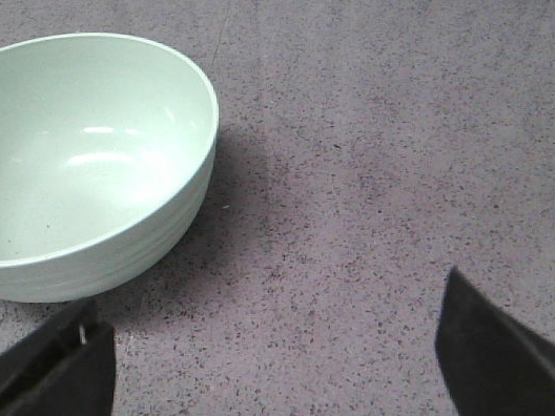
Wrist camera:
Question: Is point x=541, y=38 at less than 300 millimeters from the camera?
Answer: no

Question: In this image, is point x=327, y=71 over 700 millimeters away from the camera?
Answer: no

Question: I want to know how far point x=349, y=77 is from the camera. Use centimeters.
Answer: 48.3 centimeters

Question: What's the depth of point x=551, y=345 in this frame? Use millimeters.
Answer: 90 millimeters

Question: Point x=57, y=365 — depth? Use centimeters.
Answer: 9.0 centimeters

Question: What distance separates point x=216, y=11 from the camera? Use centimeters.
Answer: 56.9 centimeters

